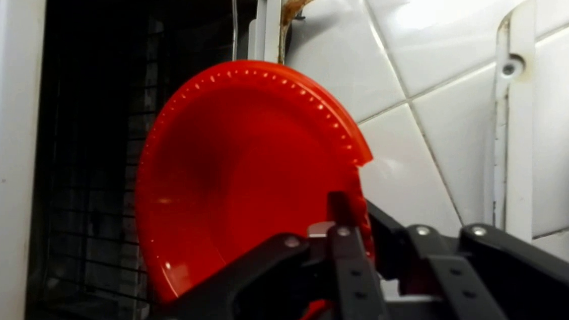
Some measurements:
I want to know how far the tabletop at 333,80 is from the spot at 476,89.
0.101 m.
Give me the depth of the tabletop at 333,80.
0.291 m.
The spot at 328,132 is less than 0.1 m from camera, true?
No.
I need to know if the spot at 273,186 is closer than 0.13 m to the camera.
No.
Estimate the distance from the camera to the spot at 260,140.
0.201 m.
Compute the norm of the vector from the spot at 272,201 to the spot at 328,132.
0.068 m.
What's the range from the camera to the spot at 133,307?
0.304 m.
